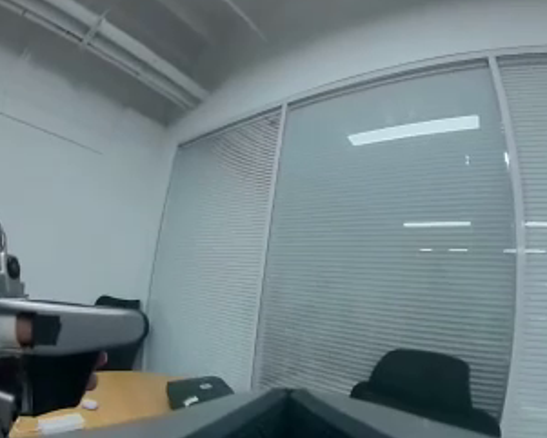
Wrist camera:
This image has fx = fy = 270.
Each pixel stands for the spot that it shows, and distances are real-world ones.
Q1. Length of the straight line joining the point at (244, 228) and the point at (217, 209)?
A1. 0.31 m

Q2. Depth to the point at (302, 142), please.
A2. 1.49 m

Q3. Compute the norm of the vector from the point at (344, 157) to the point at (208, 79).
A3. 1.80 m

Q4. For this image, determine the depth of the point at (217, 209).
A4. 1.76 m

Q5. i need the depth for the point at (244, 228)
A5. 1.56 m

